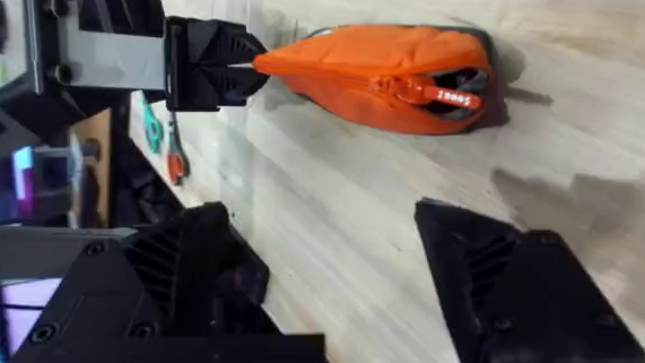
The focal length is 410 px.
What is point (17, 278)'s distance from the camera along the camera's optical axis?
1.488 feet

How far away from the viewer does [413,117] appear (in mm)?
284

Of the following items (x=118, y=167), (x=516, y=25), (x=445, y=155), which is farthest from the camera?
(x=118, y=167)

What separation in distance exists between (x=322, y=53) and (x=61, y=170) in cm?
229.1

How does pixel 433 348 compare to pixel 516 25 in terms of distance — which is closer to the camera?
pixel 516 25

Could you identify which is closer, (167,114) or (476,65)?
(476,65)

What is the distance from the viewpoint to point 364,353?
1.497ft

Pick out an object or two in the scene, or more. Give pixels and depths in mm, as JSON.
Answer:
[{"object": "bag", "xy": [371, 62], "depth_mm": 296}]

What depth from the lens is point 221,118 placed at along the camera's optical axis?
25.66 inches

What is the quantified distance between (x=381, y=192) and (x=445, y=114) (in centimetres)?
14.2

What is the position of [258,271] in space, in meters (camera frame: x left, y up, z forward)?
(0.093, -0.130, 0.593)

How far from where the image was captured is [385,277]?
1.381 ft

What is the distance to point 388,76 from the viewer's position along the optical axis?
0.920 feet

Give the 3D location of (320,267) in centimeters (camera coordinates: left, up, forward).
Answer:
(0.3, -10.4, 50.1)

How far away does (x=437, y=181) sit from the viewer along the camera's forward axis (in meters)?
0.362

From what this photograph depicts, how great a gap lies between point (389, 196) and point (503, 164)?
0.389 ft

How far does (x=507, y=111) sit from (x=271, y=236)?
36.4 cm

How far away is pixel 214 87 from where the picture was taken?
430mm
